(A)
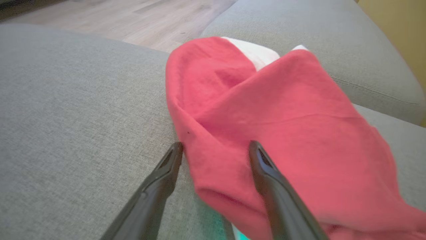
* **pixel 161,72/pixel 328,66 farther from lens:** Pixel 328,66
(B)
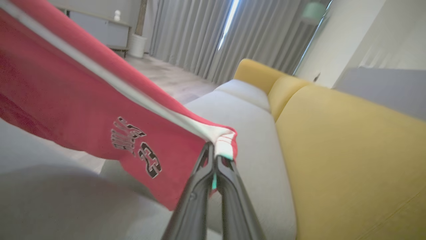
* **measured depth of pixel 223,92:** 50.8 inches
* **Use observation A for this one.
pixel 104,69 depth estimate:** 7.5 inches
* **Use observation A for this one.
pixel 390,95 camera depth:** 12.1 inches
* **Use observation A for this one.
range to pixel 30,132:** 5.0 inches
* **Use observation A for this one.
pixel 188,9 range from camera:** 53.8 inches
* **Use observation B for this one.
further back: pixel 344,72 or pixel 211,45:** Pixel 211,45
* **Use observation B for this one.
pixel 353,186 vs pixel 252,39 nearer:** Pixel 353,186
